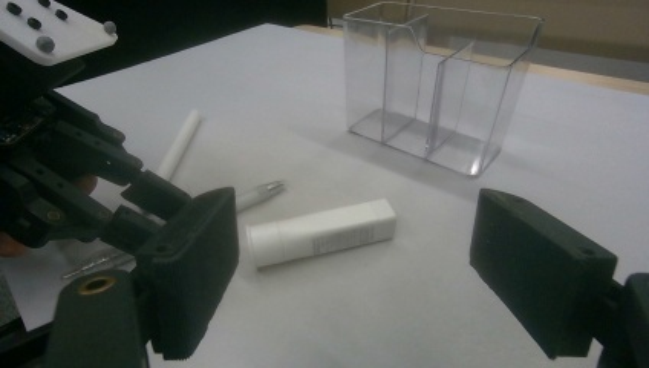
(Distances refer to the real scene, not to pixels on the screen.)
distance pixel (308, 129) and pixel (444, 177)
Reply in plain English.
Close to 13.8 cm.
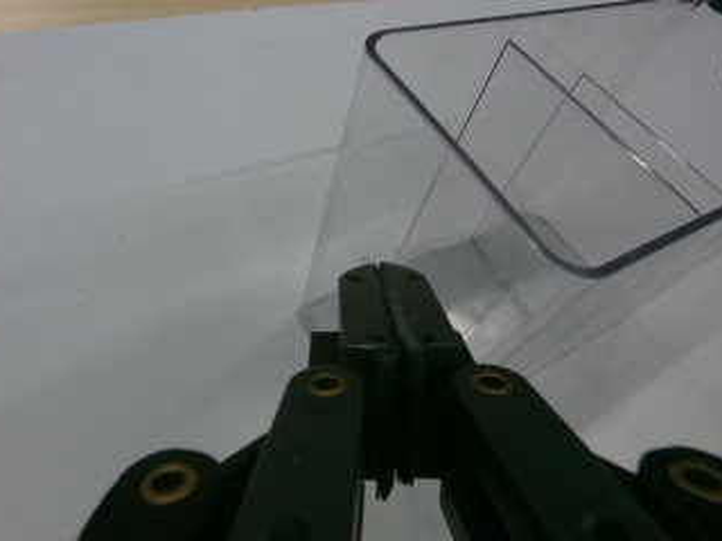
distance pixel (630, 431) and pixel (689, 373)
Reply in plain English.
Close to 4.5 cm.
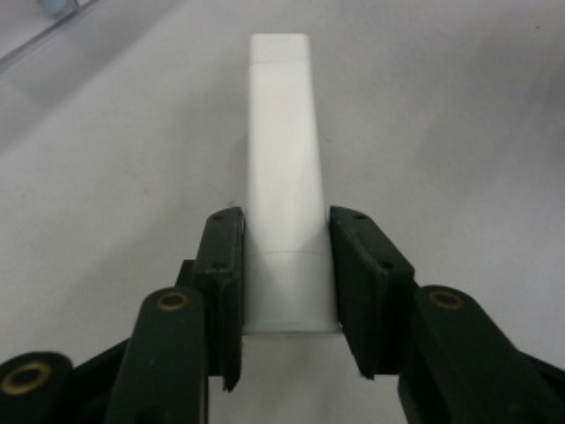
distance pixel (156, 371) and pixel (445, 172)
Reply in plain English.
Close to 14.9 cm.
